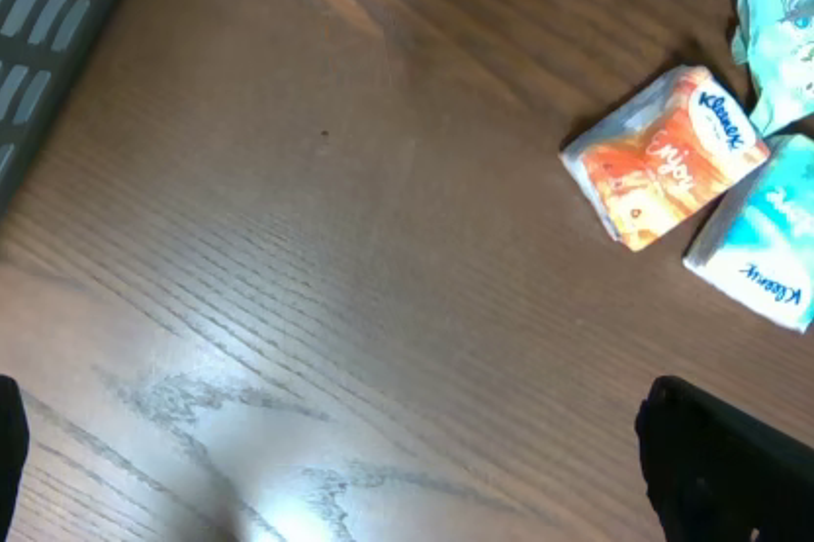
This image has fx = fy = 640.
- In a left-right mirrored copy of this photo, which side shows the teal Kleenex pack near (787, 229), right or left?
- Left.
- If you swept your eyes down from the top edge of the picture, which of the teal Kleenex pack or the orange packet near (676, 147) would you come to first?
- The orange packet.
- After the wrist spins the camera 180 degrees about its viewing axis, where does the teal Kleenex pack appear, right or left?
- Left.
